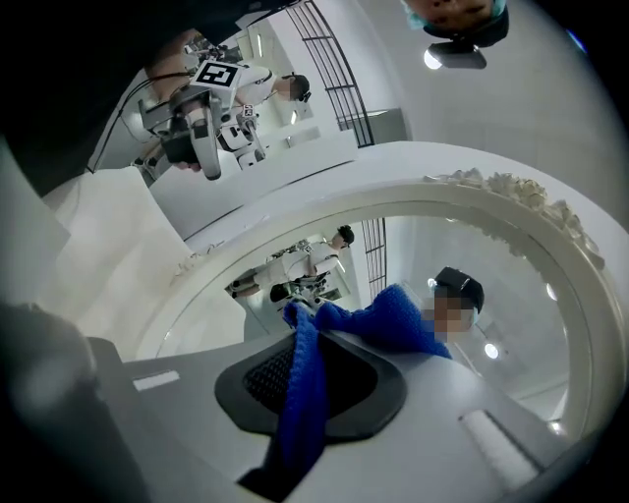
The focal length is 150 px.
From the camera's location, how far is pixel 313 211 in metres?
0.308

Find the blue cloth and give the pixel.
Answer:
(399, 319)

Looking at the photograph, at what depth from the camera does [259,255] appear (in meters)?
0.315

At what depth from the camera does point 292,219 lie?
31.0 cm

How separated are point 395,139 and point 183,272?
488.5 cm

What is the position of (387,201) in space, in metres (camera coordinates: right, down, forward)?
(0.148, -0.106, 0.270)

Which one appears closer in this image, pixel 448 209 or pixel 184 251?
pixel 448 209

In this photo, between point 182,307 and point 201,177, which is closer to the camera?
point 182,307

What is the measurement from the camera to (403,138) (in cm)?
304.0

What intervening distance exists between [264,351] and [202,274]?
0.274 meters

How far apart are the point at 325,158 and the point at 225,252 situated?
1149 millimetres

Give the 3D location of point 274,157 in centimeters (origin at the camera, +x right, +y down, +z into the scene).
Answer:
(-30.1, -75.7, 101.5)

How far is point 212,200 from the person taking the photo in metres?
1.042

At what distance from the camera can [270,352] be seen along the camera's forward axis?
70 mm

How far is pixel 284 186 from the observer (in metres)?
1.131

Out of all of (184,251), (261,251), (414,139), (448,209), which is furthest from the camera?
(414,139)

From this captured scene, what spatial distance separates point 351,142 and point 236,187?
1.006m

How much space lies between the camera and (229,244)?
0.296 metres
